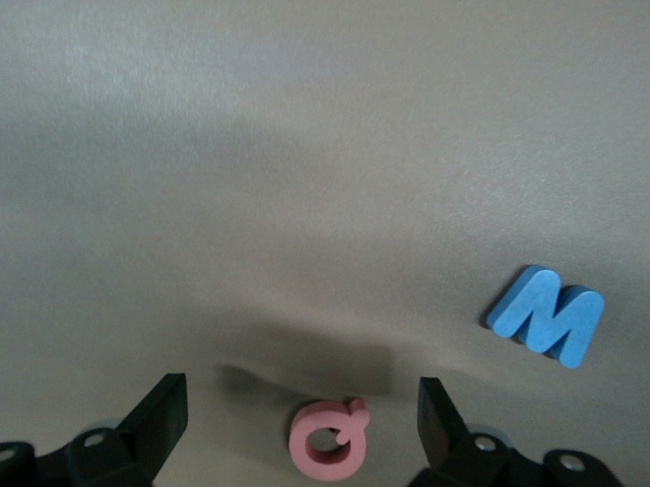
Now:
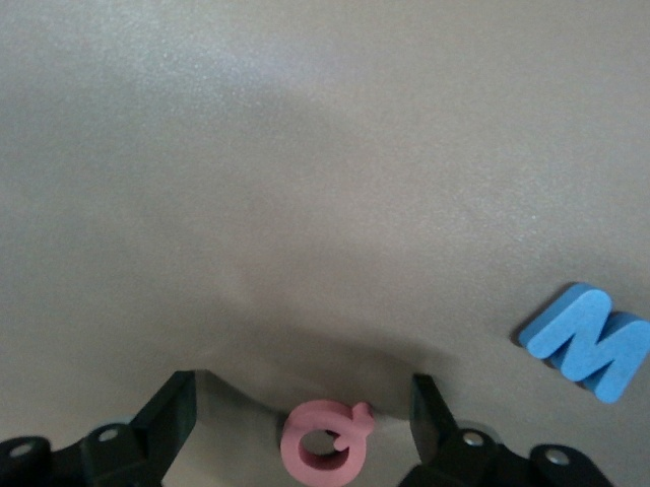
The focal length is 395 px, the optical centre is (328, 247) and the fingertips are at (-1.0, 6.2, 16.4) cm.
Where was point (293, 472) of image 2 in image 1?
[302, 468]
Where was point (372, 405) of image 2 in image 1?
[365, 399]
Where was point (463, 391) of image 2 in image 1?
[445, 376]
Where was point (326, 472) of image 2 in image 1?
[332, 466]
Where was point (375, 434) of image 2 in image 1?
[371, 425]
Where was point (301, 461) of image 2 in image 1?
[308, 458]
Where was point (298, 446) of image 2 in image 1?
[304, 445]
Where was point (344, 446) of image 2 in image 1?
[345, 440]
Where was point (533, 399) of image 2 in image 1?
[508, 374]
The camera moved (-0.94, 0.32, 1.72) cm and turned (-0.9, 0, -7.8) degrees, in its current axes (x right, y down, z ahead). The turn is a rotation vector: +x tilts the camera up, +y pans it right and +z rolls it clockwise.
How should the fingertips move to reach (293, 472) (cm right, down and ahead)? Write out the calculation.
In image 1: (302, 468)
Lens distortion: small
Without the rotation = (302, 468) rotated by (0.9, 0, 7.8) degrees = (273, 454)
Parallax in x = 273 - 293 = -20 px
Pixels from centre = 273 - 328 = -55 px
Depth = (focal length * move right - pixels from centre * move ahead) / parallax = (395 * (-0.94) - (-55) * 1.72) / (-20) = (-371.3 - (-94.6)) / (-20) = -276.7 / (-20) = 13.8 cm
Right of the camera = (x - centre x) * depth / focal length = (293 - 328) * 13.8 / 395 = -1.2 cm
Down from the camera = (y - centre y) * depth / focal length = (472 - 247) * 13.8 / 395 = 7.9 cm
Offset = (right, down, depth) - fingertips = (-1.2, 7.9, 13.8) - (-1.0, 6.2, 16.4) = (-0.2, 1.7, -2.6) cm
If I closed now, would that point be between the fingertips? maybe
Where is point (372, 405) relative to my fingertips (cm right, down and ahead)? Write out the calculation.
In image 1: (365, 399)
Lens distortion: small
Without the rotation = (365, 399) rotated by (0.9, 0, 7.8) degrees = (344, 396)
Parallax in x = 344 - 372 = -28 px
Pixels from centre = 344 - 328 = 16 px
Depth = (focal length * move right - pixels from centre * move ahead) / parallax = (395 * (-0.94) - 16 * 1.72) / (-28) = (-371.3 - 27.52) / (-28) = -398.82 / (-28) = 14.2 cm
Right of the camera = (x - centre x) * depth / focal length = (372 - 328) * 14.2 / 395 = 1.6 cm
Down from the camera = (y - centre y) * depth / focal length = (405 - 247) * 14.2 / 395 = 5.7 cm
Offset = (right, down, depth) - fingertips = (1.6, 5.7, 14.2) - (-1.0, 6.2, 16.4) = (2.6, -0.5, -2.2) cm
If I closed now, would that point be between the fingertips? maybe
